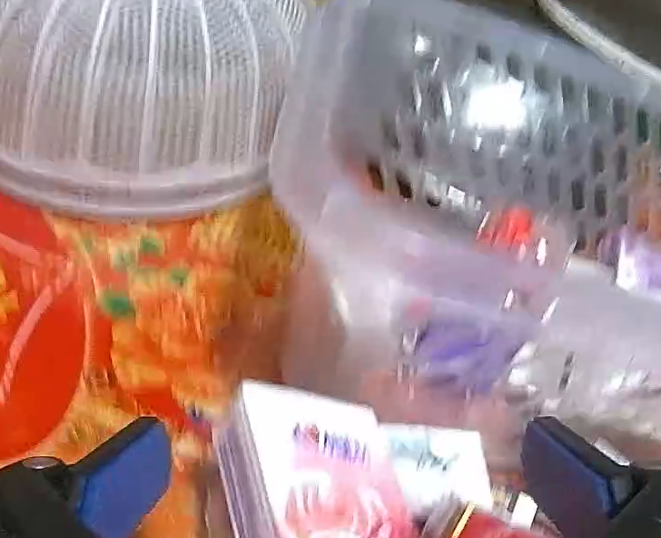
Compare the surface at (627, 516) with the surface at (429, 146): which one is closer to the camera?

The surface at (627, 516)

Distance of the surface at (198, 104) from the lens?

309mm

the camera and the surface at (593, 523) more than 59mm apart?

Yes

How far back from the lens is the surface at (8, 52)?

282mm

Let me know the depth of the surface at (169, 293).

310mm

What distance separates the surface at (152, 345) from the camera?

288mm

